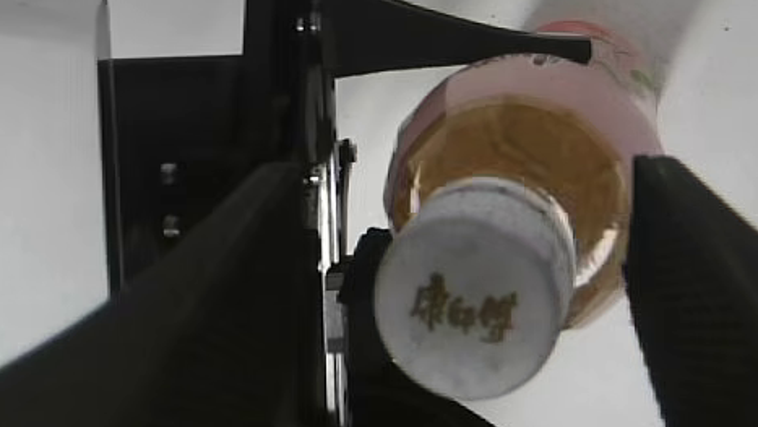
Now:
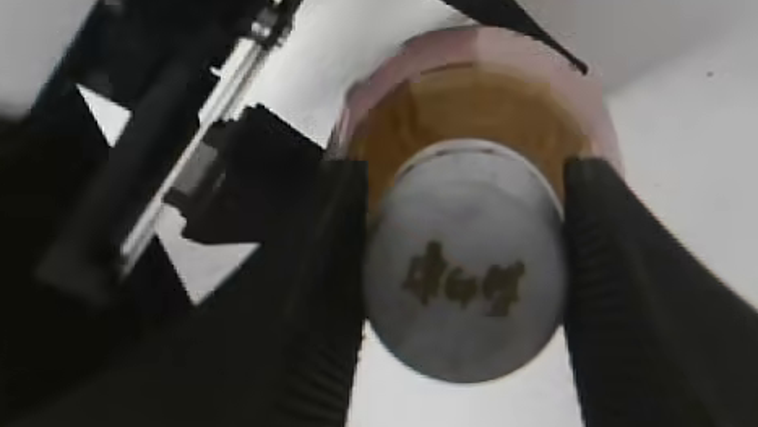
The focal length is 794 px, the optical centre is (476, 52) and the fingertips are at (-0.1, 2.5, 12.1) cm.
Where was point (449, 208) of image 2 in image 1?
[447, 244]
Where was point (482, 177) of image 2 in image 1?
[475, 215]
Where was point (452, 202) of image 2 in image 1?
[449, 239]
